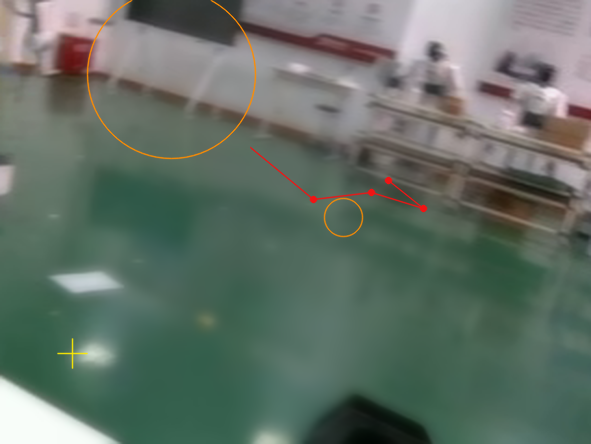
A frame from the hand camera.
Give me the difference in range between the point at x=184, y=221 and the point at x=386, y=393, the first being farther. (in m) 1.49 m.
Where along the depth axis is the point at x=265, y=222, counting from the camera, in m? 4.62 m.
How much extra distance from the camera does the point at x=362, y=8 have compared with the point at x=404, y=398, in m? 4.29 m.
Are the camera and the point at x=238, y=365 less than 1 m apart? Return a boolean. False
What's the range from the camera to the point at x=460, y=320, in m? 3.70 m.
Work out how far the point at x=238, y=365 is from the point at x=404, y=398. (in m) 0.63 m.
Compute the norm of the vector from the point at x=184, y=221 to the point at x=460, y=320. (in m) 1.64 m.
